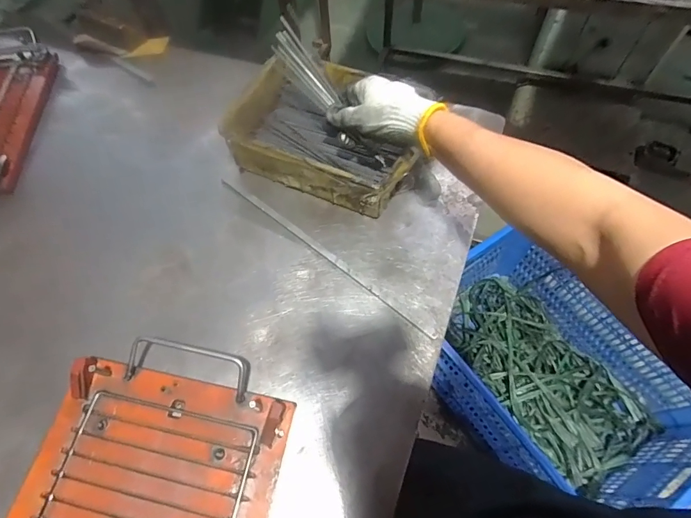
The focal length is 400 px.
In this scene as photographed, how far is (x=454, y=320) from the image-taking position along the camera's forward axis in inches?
46.03

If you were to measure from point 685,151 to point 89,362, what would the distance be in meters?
1.862

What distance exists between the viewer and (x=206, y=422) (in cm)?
41.1

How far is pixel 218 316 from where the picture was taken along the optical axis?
1.532ft

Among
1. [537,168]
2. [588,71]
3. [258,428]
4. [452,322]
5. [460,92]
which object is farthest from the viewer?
[460,92]

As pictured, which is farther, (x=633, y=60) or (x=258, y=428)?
(x=633, y=60)

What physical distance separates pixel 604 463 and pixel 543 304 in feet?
1.302

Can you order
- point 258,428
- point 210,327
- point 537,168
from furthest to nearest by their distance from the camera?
point 210,327, point 258,428, point 537,168

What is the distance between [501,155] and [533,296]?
89.2cm

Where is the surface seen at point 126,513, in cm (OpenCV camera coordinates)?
(-20.8, 24.2, 37.1)

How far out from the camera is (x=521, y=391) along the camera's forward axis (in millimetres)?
1023

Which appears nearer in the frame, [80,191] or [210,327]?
[210,327]

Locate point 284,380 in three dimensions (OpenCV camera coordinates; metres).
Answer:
(-0.068, 0.135, 0.440)

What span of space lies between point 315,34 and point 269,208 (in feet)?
5.041

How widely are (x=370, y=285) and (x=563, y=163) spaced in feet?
0.780

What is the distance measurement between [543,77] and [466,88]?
30.1cm

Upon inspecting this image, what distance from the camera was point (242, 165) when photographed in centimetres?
56.4

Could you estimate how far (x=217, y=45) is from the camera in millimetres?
1673

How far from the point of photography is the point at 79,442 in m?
0.400

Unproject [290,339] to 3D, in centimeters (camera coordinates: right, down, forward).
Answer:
(-6.4, 9.3, 46.1)

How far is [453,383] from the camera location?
951 millimetres

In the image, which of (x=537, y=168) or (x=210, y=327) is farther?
(x=210, y=327)

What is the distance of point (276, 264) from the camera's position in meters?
0.501
